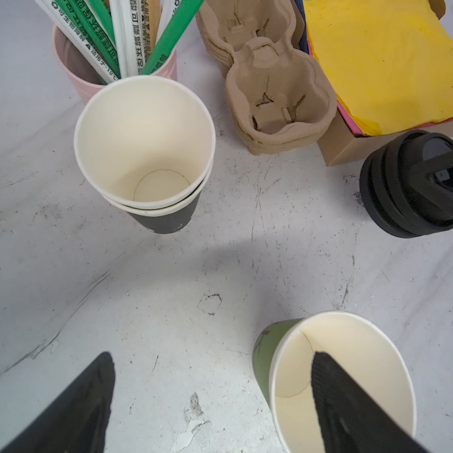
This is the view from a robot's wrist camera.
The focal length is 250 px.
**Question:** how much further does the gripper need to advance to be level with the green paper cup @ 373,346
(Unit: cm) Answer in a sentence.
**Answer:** Counting only the direction the gripper points, the green paper cup @ 373,346 is ahead of the jaw tips by 5.5 cm.

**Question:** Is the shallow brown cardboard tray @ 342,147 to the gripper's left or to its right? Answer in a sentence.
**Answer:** Relative to the gripper, the shallow brown cardboard tray @ 342,147 is on the right.

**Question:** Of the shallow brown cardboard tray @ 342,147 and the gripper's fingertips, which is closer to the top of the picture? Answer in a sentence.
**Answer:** The shallow brown cardboard tray @ 342,147 is closer to the top edge than the gripper's fingertips.

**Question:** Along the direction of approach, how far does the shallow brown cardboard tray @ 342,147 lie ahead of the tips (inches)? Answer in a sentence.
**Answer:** Along where the gripper points, the separation between its tips and the shallow brown cardboard tray @ 342,147 is 8.8 in.

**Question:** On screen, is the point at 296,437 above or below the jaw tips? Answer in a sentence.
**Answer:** The point at 296,437 appears below the jaw tips in the frame.

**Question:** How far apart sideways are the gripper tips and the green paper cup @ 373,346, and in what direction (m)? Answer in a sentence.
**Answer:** To line the gripper up with the green paper cup @ 373,346, it needs to move 0.104 m right.

